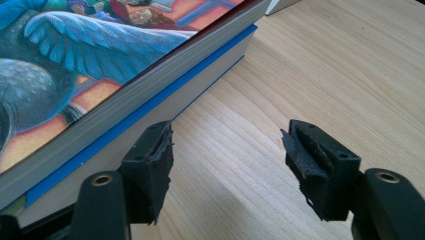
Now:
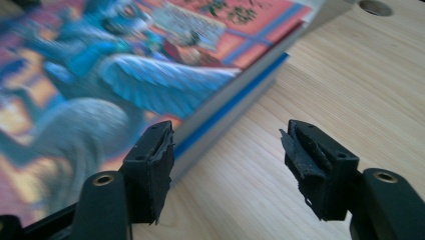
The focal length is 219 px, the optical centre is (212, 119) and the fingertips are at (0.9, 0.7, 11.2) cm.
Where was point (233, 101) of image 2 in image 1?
[191, 71]
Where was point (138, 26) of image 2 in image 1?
out of view
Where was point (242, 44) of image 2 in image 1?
[201, 5]
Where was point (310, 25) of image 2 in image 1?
[280, 2]
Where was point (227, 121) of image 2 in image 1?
[186, 96]
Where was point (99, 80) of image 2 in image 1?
[23, 39]
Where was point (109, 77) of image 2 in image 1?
[37, 35]
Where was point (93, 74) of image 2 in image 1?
[16, 32]
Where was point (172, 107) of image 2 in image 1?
[112, 71]
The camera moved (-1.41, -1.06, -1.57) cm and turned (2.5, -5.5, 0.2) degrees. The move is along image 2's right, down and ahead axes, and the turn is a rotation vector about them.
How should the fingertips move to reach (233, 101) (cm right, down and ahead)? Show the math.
In image 1: (191, 71)
Lens distortion: small
With the camera's turn undone = (191, 71) rotated by (-2.5, 5.5, -0.2) degrees = (212, 81)
Disparity in x = 212 - 233 = -21 px
Pixels from centre = 212 - 212 = 0 px
Depth = (focal length * move right - pixels from centre * move ahead) / disparity = (219 * (-1.41) - 0 * (-1.57)) / (-21) = (-308.79 - 0) / (-21) = -308.79 / (-21) = 14.7 cm
Right of the camera = (x - centre x) * depth / focal length = (233 - 212) * 14.7 / 219 = 1.4 cm
Down from the camera = (y - centre y) * depth / focal length = (101 - 119) * 14.7 / 219 = -1.2 cm
Offset = (right, down, depth) - fingertips = (1.4, -1.2, 14.7) - (0.9, 0.7, 11.2) = (0.5, -1.9, 3.5) cm
Between the fingers? no
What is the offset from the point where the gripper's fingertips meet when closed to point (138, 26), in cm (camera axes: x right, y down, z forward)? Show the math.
In image 1: out of view, so can't triangulate
Estimated depth: about 16.6 cm
Right of the camera: about -5.6 cm
Down from the camera: about -7.2 cm
Offset = (right, down, depth) - fingertips = (-5.6, -7.2, 16.6) - (0.9, 0.7, 11.2) = (-6.5, -7.9, 5.4) cm
Between the fingers? no
